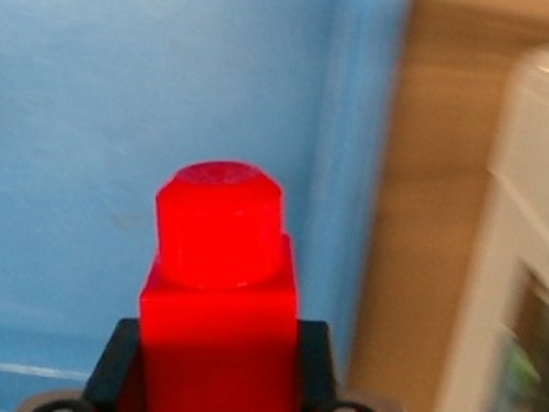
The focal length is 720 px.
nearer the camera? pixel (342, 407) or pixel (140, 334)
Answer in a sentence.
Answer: From the camera's viewpoint, the closer of pixel (342, 407) and pixel (140, 334) is pixel (342, 407).
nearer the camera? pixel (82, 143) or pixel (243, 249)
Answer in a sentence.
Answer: From the camera's viewpoint, the closer of pixel (82, 143) and pixel (243, 249) is pixel (243, 249).
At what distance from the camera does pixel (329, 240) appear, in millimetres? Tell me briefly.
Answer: By my estimate, pixel (329, 240) is 391mm from the camera.
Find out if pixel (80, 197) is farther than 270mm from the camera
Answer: yes
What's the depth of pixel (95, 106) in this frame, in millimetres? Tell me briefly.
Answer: Along the camera's viewing axis, pixel (95, 106) is 380mm out.
